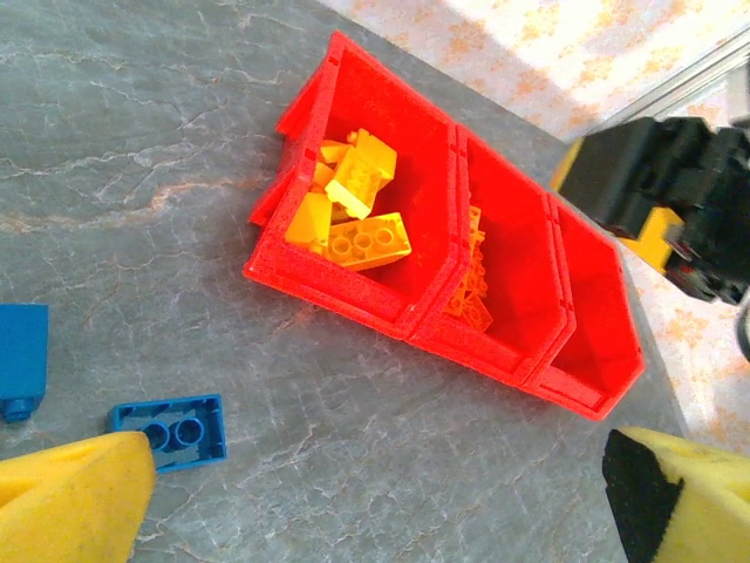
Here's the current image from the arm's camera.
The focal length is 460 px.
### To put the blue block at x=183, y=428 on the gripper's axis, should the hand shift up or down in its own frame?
The gripper should go down.

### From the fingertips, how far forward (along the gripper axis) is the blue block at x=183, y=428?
Roughly 0.097 m ahead of the tips.

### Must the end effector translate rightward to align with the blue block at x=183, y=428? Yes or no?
no

